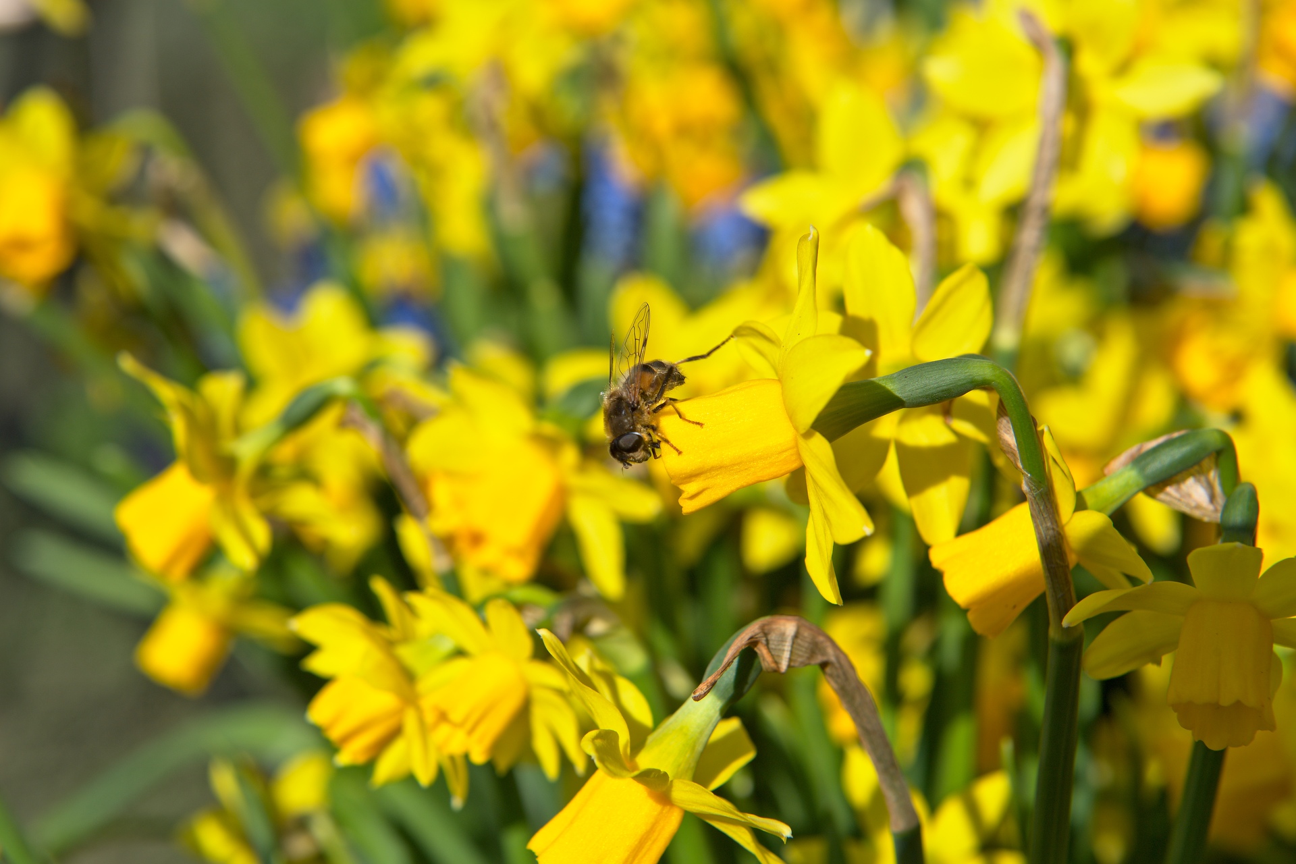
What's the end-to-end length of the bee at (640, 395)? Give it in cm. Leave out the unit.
1.8
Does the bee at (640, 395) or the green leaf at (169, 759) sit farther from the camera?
green leaf
